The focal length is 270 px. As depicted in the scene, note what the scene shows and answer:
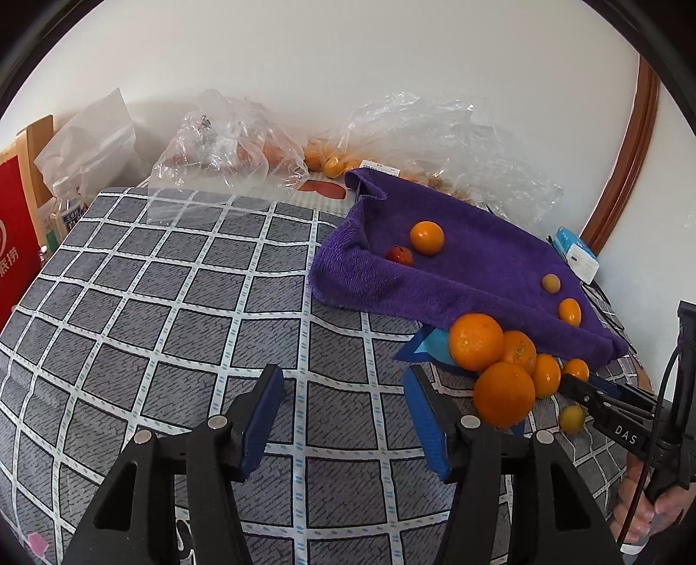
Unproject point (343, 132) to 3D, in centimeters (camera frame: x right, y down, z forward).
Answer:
(-0.1, -25.4, 34.2)

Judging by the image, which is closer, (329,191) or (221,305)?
(221,305)

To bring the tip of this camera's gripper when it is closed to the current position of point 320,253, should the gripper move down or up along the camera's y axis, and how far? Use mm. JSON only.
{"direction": "up", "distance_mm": 65}

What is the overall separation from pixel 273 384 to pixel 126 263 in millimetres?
162

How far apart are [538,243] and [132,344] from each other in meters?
0.493

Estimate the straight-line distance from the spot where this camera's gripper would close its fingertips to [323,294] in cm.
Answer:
5.7

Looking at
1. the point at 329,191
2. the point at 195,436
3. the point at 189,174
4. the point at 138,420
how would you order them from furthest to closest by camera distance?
the point at 329,191 → the point at 189,174 → the point at 138,420 → the point at 195,436

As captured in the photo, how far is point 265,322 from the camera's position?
0.153m

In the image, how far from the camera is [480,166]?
374 mm

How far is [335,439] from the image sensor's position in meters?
0.115

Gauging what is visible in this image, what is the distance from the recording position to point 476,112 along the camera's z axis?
350mm

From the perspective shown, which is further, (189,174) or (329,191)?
(329,191)

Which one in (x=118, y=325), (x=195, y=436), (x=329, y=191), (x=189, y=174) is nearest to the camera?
(x=195, y=436)

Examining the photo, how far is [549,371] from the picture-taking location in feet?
0.507

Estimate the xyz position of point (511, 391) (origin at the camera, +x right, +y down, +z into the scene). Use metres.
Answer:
(0.096, 0.051, 0.126)

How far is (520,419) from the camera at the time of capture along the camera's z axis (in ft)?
0.409

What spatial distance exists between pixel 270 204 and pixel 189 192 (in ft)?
0.286

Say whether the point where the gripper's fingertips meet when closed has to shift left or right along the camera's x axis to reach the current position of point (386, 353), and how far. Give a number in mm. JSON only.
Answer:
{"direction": "right", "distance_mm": 26}

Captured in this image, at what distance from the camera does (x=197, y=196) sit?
0.713 ft

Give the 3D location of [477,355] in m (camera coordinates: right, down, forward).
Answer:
(0.084, 0.034, 0.152)

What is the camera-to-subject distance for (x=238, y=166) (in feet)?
0.805

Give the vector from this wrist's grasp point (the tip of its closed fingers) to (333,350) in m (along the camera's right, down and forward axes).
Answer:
(-0.006, -0.007, 0.022)

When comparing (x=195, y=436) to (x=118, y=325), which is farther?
(x=118, y=325)

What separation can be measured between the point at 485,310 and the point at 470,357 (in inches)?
1.64

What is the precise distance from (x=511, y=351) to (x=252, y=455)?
0.170 metres

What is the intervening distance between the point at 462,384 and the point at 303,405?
0.105 meters

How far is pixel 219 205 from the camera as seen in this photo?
21.9 cm
